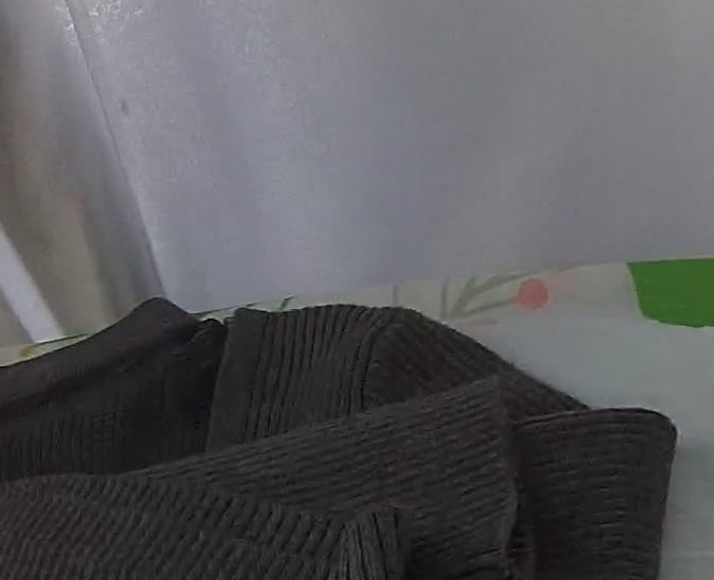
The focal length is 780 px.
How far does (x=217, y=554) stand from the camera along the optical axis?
14.7 centimetres

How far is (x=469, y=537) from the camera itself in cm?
16.3

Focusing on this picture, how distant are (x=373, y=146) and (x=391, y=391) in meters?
0.132

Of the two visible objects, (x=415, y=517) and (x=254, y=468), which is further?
(x=254, y=468)

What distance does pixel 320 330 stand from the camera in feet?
0.872

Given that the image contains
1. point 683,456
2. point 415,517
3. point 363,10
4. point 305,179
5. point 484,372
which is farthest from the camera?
point 305,179

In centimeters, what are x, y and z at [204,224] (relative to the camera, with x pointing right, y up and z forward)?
(-6.8, 3.1, 35.4)

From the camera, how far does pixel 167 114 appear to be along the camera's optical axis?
0.324m

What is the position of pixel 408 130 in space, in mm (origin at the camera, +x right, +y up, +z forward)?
(21, 67, 323)

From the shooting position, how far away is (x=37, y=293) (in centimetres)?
37.6

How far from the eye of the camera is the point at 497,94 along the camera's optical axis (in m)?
0.311

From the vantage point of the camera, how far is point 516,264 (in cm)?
35.3

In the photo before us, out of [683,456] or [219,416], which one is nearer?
[683,456]

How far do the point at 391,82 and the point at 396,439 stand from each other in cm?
16.5

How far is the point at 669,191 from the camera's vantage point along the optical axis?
12.71 inches

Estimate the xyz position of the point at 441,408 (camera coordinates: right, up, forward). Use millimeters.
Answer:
(22, -30, 203)

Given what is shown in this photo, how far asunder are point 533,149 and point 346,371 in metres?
0.139

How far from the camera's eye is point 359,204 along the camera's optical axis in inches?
13.54

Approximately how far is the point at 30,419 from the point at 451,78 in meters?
0.207

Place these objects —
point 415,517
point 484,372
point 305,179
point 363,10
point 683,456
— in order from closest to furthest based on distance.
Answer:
point 415,517 → point 683,456 → point 484,372 → point 363,10 → point 305,179

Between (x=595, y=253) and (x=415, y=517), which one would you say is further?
(x=595, y=253)

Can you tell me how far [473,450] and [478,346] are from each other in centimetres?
6.4

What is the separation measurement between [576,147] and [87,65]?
0.204m
